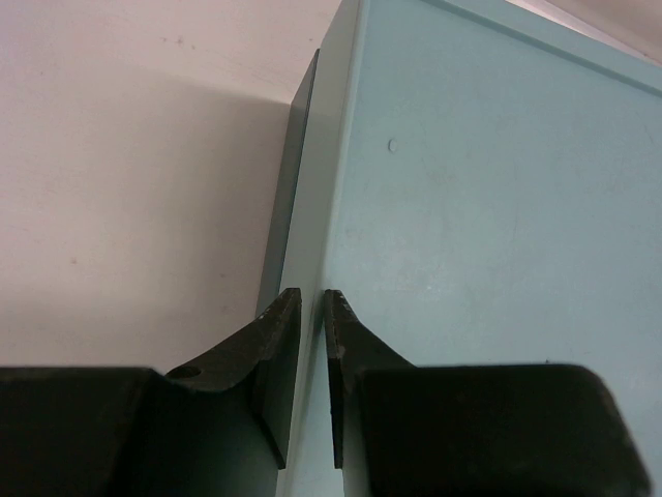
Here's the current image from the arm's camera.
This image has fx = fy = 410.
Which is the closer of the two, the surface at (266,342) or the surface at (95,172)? the surface at (266,342)
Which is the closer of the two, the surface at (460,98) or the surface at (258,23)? the surface at (460,98)
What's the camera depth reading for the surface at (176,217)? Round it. roughly 29 cm
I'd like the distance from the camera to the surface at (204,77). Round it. roughly 31 cm
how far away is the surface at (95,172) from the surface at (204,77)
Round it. roughly 11 cm
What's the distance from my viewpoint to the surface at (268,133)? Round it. roughly 32 cm
